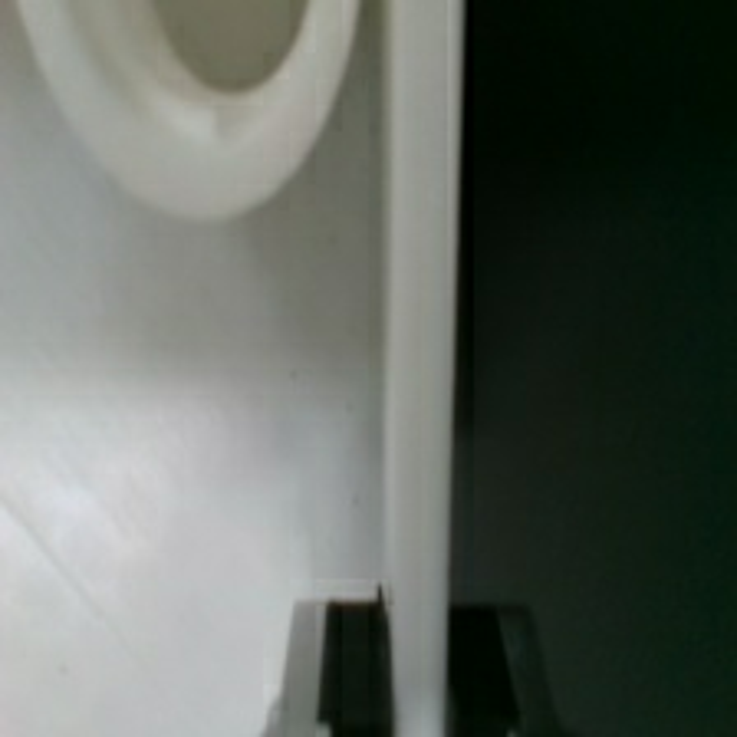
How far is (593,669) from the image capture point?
0.13m

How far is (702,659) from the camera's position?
0.435 ft

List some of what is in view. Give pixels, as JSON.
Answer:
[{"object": "round corner socket", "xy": [231, 100]}]
